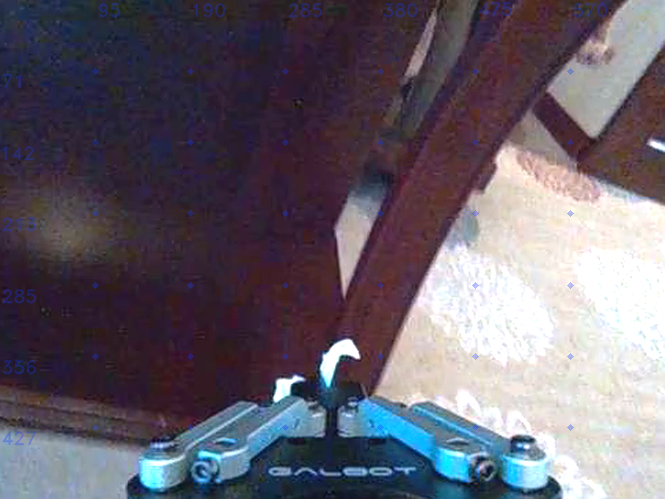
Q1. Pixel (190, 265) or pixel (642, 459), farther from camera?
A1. Pixel (642, 459)

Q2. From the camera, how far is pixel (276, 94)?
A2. 77.7 centimeters

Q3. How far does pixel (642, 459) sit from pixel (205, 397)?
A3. 76.7 centimeters

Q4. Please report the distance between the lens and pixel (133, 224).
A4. 76.8 centimeters

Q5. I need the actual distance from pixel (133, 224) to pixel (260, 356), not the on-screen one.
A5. 26.6 centimeters

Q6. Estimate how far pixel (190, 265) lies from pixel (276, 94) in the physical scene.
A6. 28.3 centimeters

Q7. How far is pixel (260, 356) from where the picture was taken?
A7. 73.7 centimeters

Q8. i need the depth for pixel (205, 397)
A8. 66.1 centimeters

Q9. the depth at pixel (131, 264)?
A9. 76.1 centimeters

